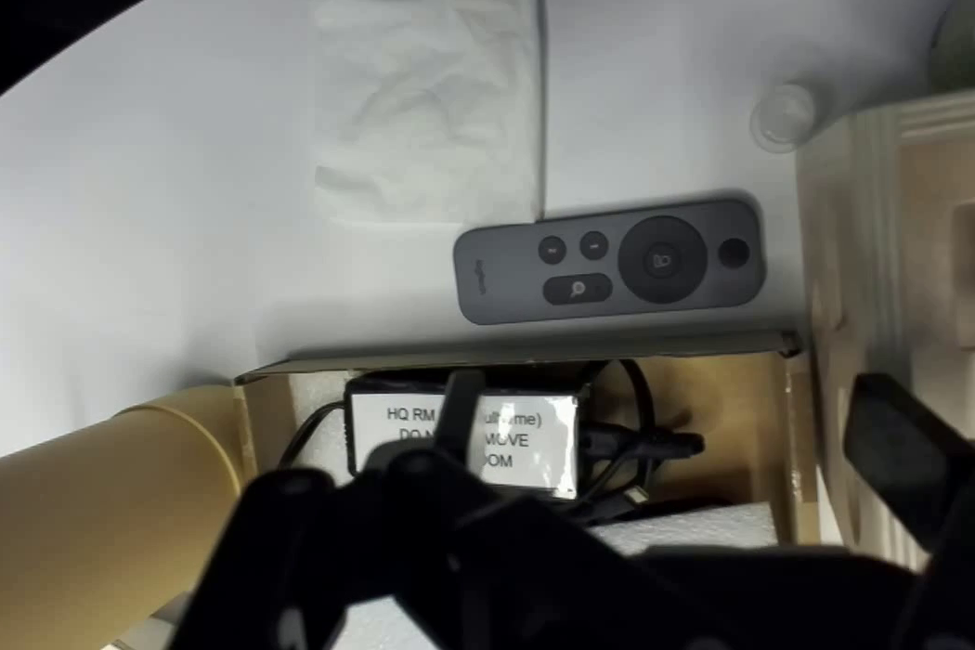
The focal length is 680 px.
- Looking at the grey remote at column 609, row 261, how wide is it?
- 4.7 cm
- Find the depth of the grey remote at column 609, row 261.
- 30.9 cm
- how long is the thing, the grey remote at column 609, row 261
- 14.1 cm
